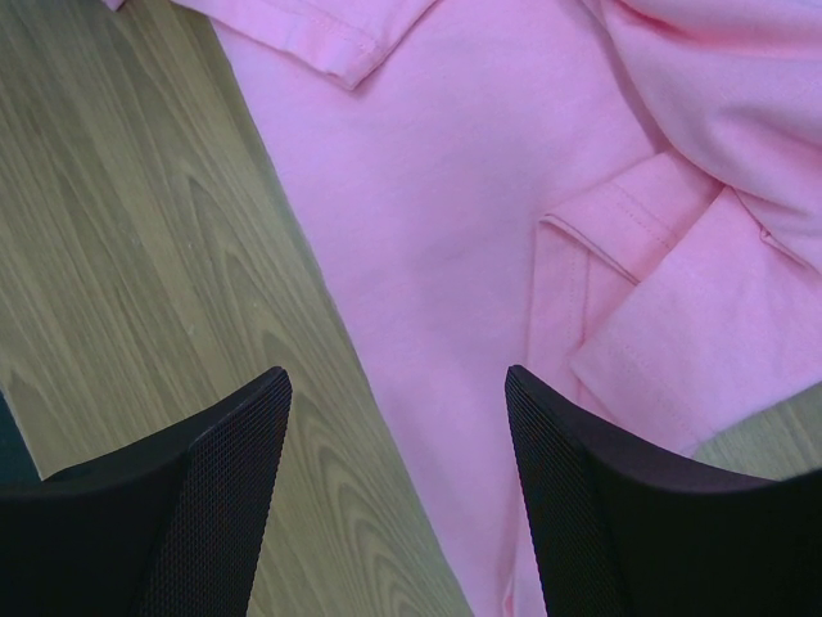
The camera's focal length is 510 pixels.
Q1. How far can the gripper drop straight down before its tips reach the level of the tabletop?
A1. 3.6 in

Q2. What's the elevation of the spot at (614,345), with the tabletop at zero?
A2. 0.7 in

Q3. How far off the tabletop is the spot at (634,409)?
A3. 0.7 in

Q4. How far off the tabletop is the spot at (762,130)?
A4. 0.9 in

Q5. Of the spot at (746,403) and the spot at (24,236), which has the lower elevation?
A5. The spot at (24,236)

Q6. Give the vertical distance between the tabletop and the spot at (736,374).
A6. 0.8 in

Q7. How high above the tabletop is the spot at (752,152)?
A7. 0.9 in

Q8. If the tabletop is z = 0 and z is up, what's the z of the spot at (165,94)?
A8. 0.0 in

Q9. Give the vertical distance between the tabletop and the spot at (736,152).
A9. 0.9 in

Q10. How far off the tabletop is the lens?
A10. 9.1 in

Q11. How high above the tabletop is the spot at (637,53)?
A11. 0.8 in

